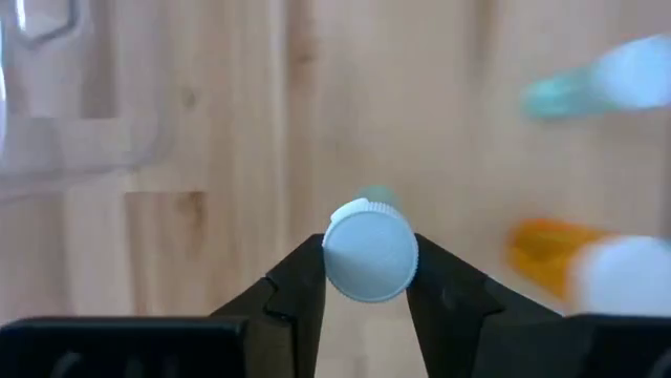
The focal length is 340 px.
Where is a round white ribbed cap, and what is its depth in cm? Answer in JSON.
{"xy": [369, 252], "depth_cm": 8.9}
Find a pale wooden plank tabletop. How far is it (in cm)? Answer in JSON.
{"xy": [210, 125], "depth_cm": 18.1}
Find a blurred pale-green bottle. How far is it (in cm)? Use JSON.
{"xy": [607, 81], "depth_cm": 13.1}
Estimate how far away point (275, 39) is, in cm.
17.8
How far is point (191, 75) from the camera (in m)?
0.18
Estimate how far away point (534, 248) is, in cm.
17.7
